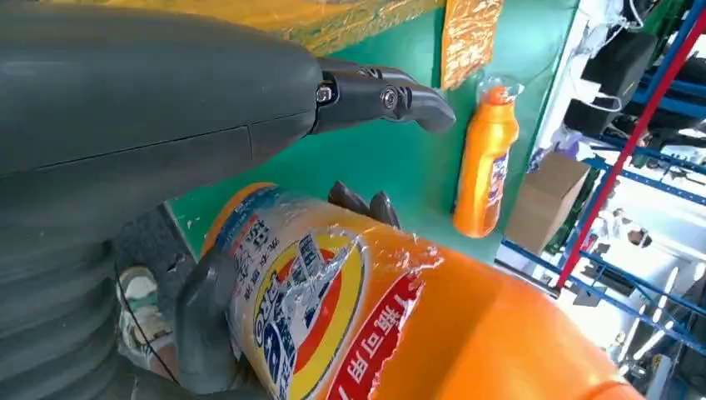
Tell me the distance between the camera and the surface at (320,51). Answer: That's 300 millimeters.
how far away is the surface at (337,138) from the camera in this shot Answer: Estimated at 367 millimeters.
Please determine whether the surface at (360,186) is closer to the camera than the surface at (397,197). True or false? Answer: True
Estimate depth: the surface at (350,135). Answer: Depth: 378 millimeters.
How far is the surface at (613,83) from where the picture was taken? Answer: 837 millimeters.
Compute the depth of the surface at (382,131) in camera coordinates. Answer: It's roughly 415 millimeters from the lens.
